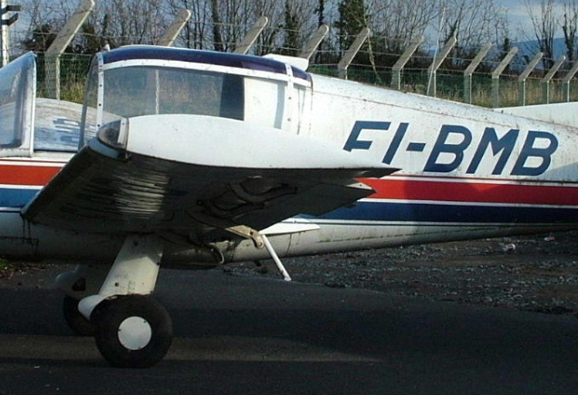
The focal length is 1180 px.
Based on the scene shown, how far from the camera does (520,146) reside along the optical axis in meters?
9.45

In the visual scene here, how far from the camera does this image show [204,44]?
24328 mm

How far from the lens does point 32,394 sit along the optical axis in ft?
24.3

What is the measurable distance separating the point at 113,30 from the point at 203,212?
54.9 feet

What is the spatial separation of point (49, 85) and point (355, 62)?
19382 millimetres

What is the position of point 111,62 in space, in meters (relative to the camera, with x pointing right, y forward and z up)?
(-1.27, 8.44, 0.96)

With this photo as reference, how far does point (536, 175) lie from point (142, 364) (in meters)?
3.50

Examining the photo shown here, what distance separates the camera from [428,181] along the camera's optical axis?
30.4 feet

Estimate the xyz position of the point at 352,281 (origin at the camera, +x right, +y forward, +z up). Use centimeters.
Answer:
(70, 1303, -92)

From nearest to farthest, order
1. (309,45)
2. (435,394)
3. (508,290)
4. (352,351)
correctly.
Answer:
1. (435,394)
2. (352,351)
3. (508,290)
4. (309,45)

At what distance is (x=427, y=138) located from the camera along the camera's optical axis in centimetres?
925

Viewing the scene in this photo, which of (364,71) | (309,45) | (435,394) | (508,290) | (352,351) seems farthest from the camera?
(364,71)

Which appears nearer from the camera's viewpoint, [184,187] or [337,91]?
[184,187]

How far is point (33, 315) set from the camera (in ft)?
34.6

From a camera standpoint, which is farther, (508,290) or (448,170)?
(508,290)

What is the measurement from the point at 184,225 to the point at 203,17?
19.0 metres

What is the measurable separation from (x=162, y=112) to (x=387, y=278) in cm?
549

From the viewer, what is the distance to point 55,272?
13757mm

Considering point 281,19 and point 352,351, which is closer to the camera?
point 352,351

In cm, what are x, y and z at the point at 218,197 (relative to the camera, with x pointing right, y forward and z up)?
(-47, 787, 0)

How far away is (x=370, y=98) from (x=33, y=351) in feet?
10.5

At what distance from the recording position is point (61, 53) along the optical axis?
41.1ft

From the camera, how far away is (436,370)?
8277 millimetres
